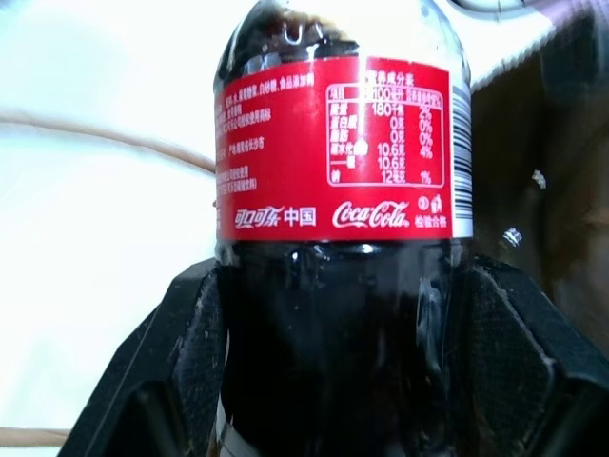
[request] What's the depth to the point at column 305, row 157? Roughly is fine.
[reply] 0.07 m
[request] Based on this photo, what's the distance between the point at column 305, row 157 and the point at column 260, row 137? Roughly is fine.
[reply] 0.01 m
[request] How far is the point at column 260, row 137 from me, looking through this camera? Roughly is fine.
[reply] 0.07 m
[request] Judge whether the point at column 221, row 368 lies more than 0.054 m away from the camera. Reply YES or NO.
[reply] YES
